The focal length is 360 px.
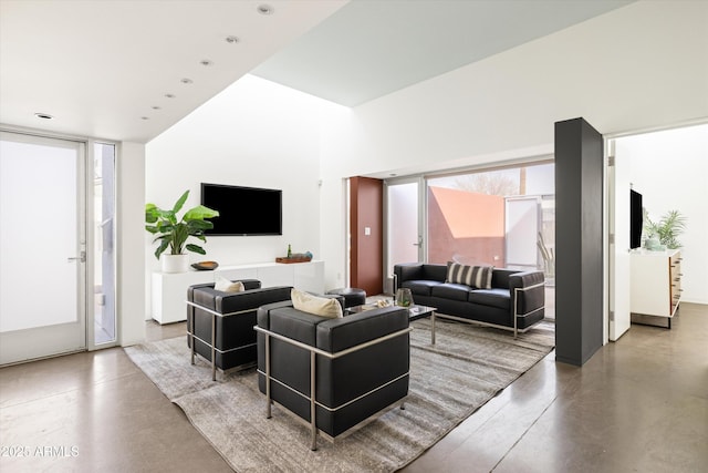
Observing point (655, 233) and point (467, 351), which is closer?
point (467, 351)

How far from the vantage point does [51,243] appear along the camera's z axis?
148 inches

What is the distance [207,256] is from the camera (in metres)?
5.83

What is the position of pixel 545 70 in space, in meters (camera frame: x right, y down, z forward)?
(2.31, -2.00, 4.39)

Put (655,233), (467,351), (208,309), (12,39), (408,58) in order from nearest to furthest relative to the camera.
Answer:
(12,39)
(208,309)
(467,351)
(408,58)
(655,233)

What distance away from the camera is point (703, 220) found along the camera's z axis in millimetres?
5984

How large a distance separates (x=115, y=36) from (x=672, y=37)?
4716 mm

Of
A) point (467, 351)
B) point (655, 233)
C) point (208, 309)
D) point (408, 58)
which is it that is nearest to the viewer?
point (208, 309)

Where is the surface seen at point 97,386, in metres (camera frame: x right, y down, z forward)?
(-2.15, 1.25, 3.06)

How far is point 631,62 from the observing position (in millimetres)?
3771

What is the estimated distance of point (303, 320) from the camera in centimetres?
226

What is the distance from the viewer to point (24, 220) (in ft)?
11.8

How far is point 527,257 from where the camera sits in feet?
17.8

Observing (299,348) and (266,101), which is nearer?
(299,348)

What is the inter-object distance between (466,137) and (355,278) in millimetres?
3235

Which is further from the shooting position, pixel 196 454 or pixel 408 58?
pixel 408 58

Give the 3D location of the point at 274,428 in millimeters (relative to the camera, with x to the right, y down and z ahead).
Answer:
(-514, 1245, 2373)

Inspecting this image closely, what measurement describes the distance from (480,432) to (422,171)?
4.70 m

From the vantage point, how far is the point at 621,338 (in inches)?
169

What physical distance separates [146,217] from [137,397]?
9.12 feet

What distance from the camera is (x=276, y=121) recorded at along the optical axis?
678 cm

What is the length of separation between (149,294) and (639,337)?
6423 millimetres

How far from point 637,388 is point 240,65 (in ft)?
12.8
